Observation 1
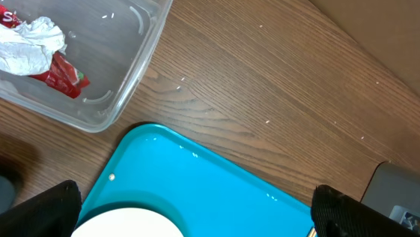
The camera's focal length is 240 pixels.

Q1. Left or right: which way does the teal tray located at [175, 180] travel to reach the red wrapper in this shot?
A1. left

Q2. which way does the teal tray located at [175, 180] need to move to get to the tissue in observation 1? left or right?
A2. left

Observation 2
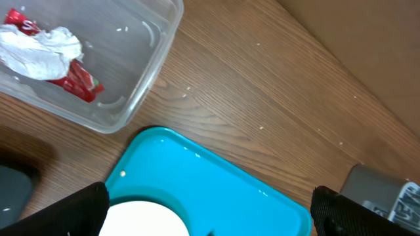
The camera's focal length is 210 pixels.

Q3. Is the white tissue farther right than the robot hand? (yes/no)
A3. no

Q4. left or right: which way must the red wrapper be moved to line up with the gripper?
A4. right

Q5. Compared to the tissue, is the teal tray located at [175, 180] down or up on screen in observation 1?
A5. down

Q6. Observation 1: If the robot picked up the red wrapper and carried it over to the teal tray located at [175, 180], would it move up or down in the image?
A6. down

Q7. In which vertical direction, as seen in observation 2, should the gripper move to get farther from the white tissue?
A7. down

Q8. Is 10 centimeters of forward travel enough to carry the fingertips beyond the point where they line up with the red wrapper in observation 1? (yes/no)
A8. no

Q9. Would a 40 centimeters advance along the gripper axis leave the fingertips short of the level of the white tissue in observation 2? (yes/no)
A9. no

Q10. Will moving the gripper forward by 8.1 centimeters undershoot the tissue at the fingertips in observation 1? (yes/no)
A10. yes

